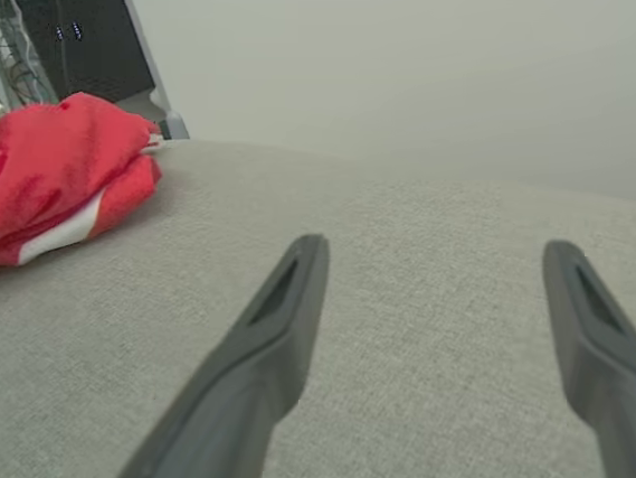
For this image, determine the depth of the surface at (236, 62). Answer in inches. 36.1 inches
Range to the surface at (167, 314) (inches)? 11.8 inches
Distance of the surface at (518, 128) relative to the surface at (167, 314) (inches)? 19.0 inches
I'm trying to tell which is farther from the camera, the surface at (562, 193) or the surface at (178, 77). The surface at (178, 77)
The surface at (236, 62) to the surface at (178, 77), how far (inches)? 7.0 inches
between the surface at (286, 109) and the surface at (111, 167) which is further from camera The surface at (286, 109)
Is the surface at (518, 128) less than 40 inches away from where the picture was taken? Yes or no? Yes
